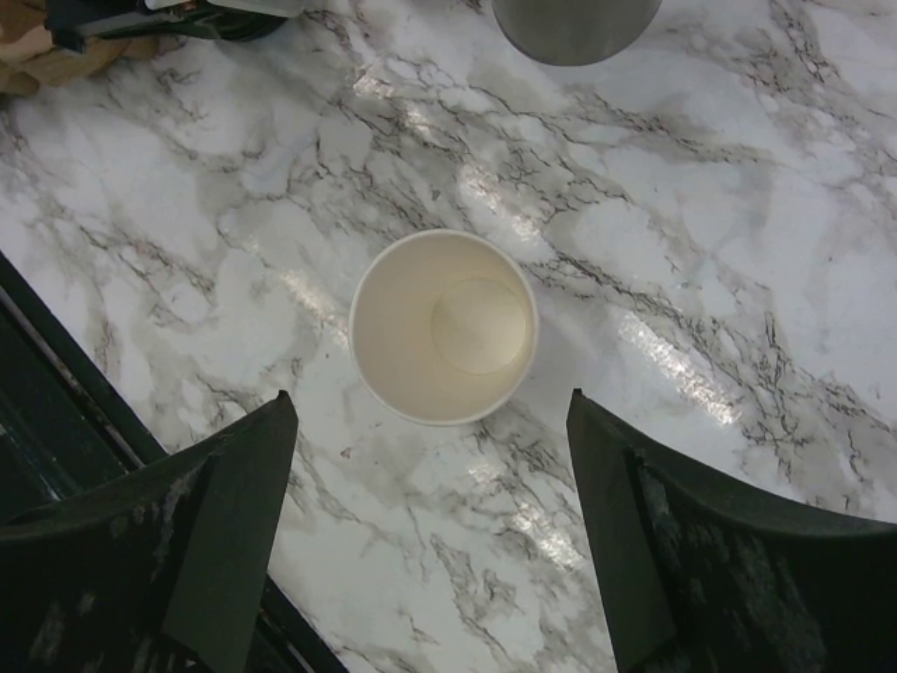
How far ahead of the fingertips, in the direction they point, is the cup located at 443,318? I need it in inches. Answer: 6.3 inches
